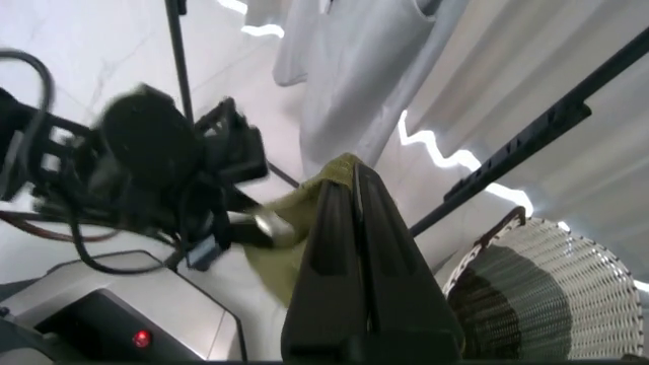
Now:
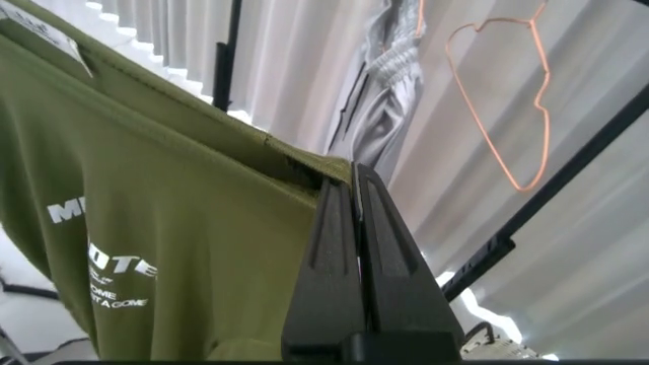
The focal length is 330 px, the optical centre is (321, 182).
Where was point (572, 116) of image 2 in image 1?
out of view
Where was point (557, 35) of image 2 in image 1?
out of view
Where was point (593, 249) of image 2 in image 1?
[637, 113]
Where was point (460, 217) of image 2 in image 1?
[481, 88]
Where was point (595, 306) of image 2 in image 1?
[622, 174]
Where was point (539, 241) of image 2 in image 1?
hidden
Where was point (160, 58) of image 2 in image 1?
out of view
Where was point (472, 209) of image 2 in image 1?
[495, 77]
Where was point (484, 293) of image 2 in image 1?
hidden
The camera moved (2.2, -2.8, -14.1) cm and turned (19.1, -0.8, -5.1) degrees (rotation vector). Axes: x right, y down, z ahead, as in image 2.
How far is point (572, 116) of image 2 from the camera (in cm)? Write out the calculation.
Match in image 1: out of view, so can't triangulate
Depth by eye ≈ 89.5 cm
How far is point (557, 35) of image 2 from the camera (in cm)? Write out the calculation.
Match in image 1: out of view, so can't triangulate
Depth by eye ≈ 84.3 cm
